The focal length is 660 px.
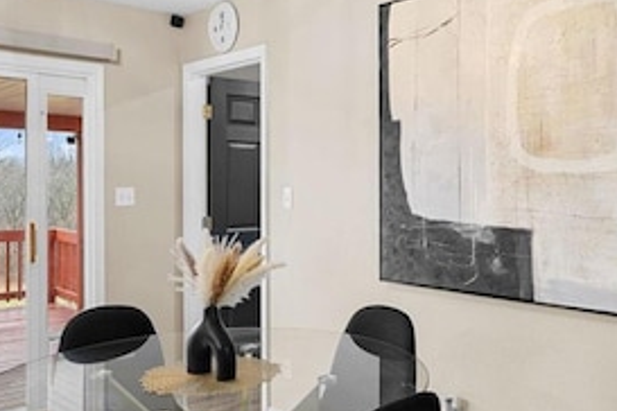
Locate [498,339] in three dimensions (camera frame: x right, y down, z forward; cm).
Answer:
(78, 54, 266)

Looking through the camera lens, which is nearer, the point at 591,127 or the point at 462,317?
the point at 591,127

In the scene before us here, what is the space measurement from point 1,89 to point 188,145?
3.77 ft

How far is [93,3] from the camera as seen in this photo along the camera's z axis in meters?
4.29

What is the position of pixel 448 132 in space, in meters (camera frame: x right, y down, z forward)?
(0.61, -0.32, 2.78)

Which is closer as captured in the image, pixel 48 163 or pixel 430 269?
pixel 430 269

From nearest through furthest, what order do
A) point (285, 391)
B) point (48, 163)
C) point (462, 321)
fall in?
point (285, 391) → point (462, 321) → point (48, 163)

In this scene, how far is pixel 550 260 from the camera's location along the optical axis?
94.2 inches

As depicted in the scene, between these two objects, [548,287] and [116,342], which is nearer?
[548,287]

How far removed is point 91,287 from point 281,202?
137cm

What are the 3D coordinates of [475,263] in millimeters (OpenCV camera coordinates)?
(703, 235, 2703)

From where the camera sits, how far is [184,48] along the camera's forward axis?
4648mm

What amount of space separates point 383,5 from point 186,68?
1922 mm

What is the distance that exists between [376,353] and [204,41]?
2.69 metres

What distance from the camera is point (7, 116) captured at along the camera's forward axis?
4.09m

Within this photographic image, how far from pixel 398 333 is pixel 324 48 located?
5.43 feet

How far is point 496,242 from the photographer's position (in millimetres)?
2607

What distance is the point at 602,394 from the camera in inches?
90.1

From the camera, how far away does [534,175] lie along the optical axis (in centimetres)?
243

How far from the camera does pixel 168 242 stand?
466 cm

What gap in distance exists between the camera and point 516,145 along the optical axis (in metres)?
2.49

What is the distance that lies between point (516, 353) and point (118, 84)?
10.0 ft

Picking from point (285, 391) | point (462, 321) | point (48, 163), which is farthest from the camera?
point (48, 163)
